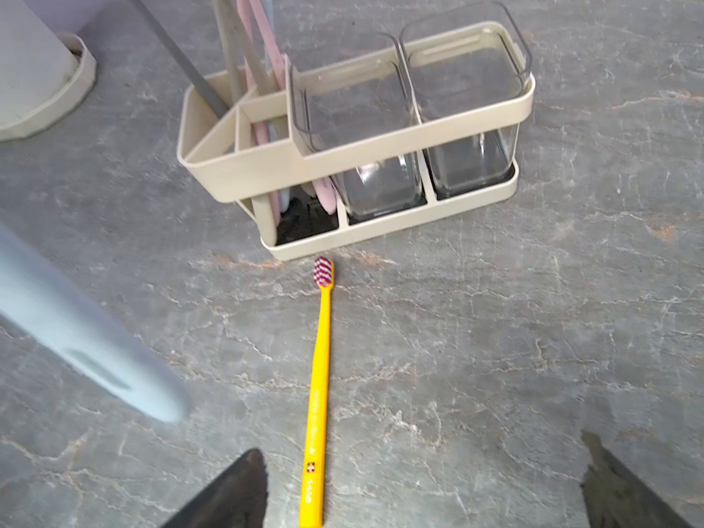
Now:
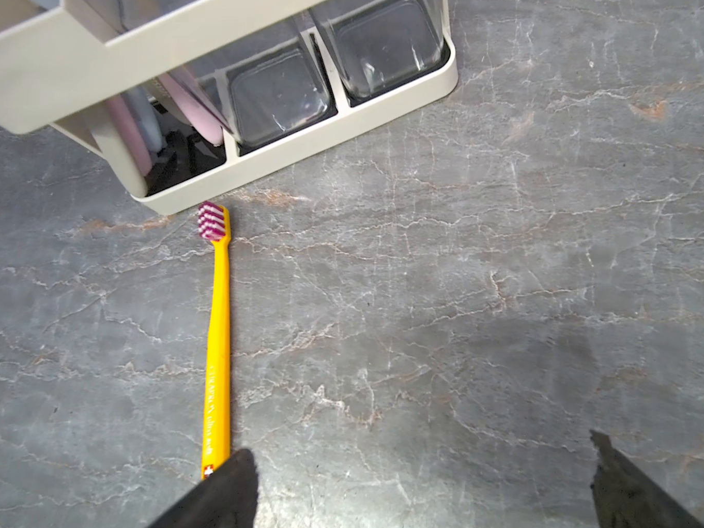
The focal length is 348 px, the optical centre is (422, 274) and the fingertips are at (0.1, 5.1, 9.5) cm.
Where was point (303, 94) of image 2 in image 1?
[402, 186]
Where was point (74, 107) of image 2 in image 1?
[266, 190]
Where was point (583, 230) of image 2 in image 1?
[608, 316]
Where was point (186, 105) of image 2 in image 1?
[318, 184]
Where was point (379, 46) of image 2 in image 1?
[463, 160]
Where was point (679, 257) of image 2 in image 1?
[680, 346]
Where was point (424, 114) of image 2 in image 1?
[489, 210]
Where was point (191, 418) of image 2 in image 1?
[293, 424]
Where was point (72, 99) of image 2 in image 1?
[267, 185]
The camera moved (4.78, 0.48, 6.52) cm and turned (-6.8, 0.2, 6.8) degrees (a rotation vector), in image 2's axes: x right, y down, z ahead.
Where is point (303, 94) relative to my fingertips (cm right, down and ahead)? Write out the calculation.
Same point in image 1: (402, 186)
Lens distortion: small
Corrected for the turn = (402, 186) rotated by (6.8, -0.2, -6.8) degrees = (387, 144)
Parallax in x = 387 - 303 = 84 px
Pixels from centre = 387 - 422 = -35 px
Depth = (focal length * move right - pixels from centre * move ahead) / parallax = (348 * 4.78 - (-35) * 6.52) / 84 = (1663.44 - (-228.2)) / 84 = 1891.64 / 84 = 22.5 cm
Right of the camera ~ -7.7 cm
Down from the camera ~ -10.8 cm
From the fingertips = (right, down, depth) - fingertips = (-7.7, -10.8, 22.5) - (0.1, 5.1, 9.5) = (-7.8, -15.9, 13.0) cm
Between the fingers? no
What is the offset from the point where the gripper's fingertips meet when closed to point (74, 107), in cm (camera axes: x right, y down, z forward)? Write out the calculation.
Same point in image 1: (266, 190)
Lens distortion: small
Corrected for the turn = (266, 190) rotated by (6.8, -0.2, -6.8) degrees = (248, 165)
Parallax in x = 248 - 74 = 174 px
Pixels from centre = 248 - 422 = -174 px
Depth = (focal length * move right - pixels from centre * move ahead) / parallax = (348 * 4.78 - (-174) * 6.52) / 174 = (1663.44 - (-1134.48)) / 174 = 2797.92 / 174 = 16.1 cm
Right of the camera ~ -16.2 cm
Down from the camera ~ -7.2 cm
From the fingertips = (right, down, depth) - fingertips = (-16.2, -7.2, 16.1) - (0.1, 5.1, 9.5) = (-16.3, -12.3, 6.6) cm
Between the fingers? no
